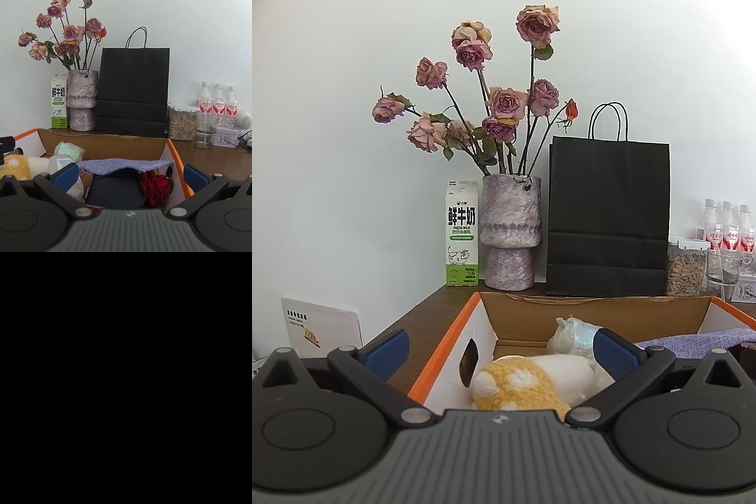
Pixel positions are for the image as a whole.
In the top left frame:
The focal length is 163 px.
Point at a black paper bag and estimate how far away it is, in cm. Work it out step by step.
Location: (133, 90)
Opposite edges: (98, 79), (168, 83)
Apparent span = √((168 − 98)² + (83 − 79)²) = 70 px
Physical span ≈ 25.4 cm
Distance from the camera = focal length × physical span ÷ apparent span = 163 × 25.4 ÷ 70 = 59.1 cm
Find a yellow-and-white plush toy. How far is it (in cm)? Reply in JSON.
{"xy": [17, 167], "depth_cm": 21.2}
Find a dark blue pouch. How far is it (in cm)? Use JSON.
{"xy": [116, 191], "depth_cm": 19.3}
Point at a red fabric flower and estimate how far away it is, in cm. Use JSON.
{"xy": [155, 189], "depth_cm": 20.8}
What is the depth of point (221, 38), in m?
0.567
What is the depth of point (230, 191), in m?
0.075
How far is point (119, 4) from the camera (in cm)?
60.0
